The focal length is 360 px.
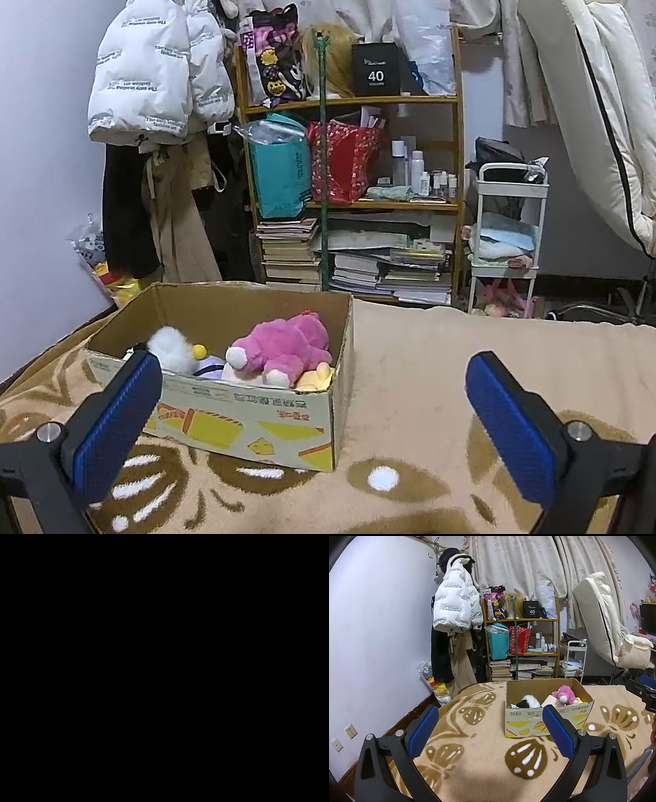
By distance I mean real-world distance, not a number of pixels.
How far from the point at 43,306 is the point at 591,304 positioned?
1.964m

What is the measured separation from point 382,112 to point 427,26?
0.315 m

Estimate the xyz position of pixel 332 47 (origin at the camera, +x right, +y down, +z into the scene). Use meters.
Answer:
(0.018, -0.656, 0.945)

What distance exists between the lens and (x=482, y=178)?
82.7cm

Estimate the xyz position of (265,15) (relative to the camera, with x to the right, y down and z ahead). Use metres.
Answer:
(-0.180, -0.742, 0.876)

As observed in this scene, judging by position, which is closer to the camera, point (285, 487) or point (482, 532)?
point (482, 532)

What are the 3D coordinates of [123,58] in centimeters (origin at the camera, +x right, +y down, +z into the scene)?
(-52.7, -53.2, 70.9)

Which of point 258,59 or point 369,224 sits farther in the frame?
point 369,224

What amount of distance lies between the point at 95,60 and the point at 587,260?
6.866ft

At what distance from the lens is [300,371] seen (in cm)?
29.6

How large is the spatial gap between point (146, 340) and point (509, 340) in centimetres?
46.5

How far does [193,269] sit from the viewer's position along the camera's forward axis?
1212 millimetres

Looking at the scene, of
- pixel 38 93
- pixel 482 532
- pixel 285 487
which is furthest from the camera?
pixel 38 93

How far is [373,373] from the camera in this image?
1.356 feet

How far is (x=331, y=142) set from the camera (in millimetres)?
1024

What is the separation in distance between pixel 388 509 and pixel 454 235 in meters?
0.981

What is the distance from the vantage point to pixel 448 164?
3.875 ft

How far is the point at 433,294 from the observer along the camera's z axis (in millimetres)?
1159

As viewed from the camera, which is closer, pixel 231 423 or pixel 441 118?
pixel 231 423

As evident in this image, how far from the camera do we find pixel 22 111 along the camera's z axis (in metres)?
0.801

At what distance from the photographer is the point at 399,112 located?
3.965ft

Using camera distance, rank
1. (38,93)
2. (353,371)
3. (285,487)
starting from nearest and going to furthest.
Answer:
(285,487), (353,371), (38,93)

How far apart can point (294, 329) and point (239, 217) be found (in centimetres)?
102.3
